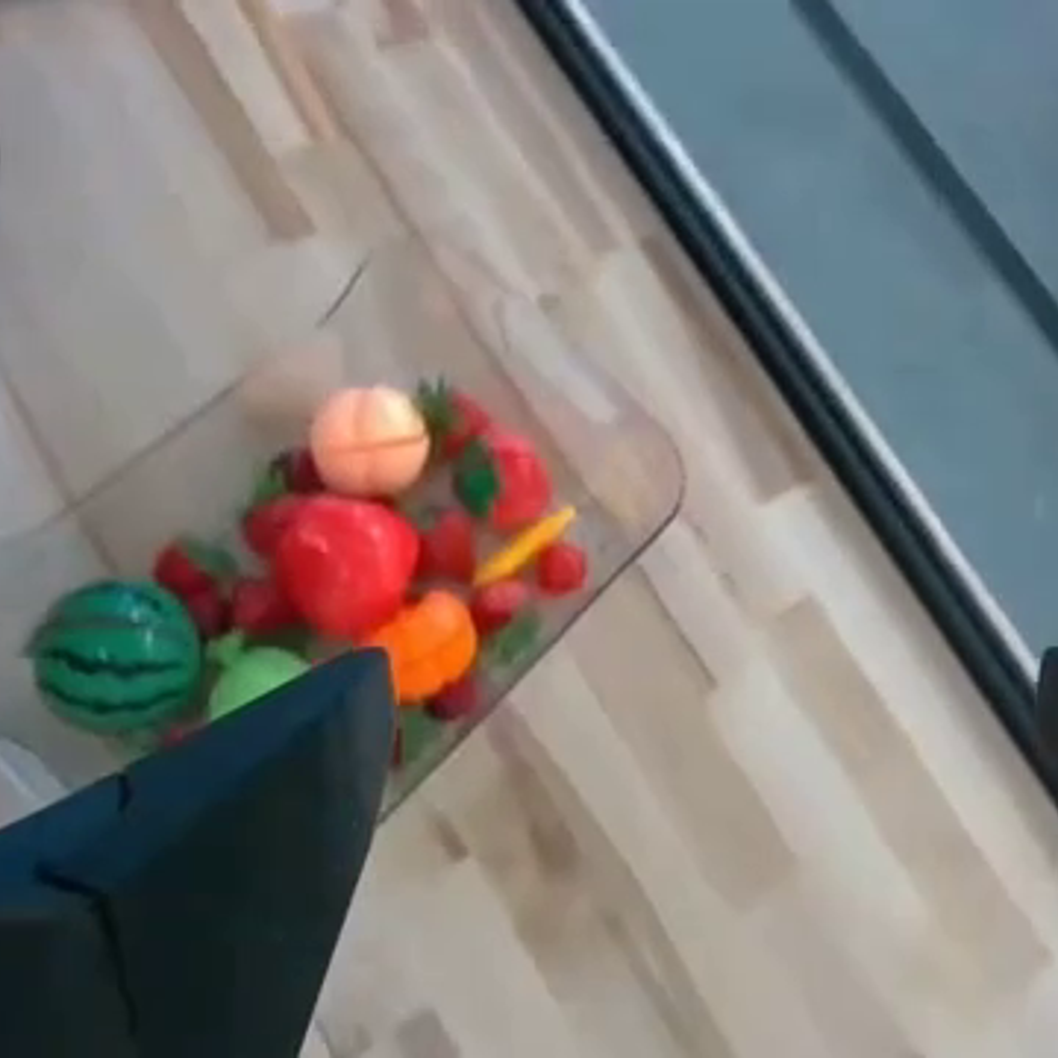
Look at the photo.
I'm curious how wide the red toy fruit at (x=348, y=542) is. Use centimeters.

About 5.4 cm, judging by the image.

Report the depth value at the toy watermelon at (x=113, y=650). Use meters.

I'd say 0.363 m.

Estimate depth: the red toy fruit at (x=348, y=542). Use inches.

The red toy fruit at (x=348, y=542) sits about 15.8 in away.

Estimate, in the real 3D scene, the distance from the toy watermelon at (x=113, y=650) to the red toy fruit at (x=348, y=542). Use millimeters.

96 mm

